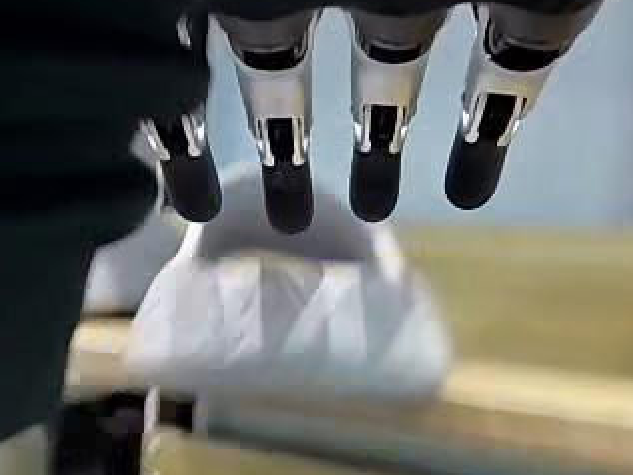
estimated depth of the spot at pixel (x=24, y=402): 6.0 centimeters
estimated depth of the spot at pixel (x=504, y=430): 21.5 centimeters
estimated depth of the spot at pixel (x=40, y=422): 6.3 centimeters
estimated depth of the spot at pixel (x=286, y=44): 13.3 centimeters
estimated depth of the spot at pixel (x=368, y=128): 16.1 centimeters
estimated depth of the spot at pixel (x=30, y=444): 6.3 centimeters
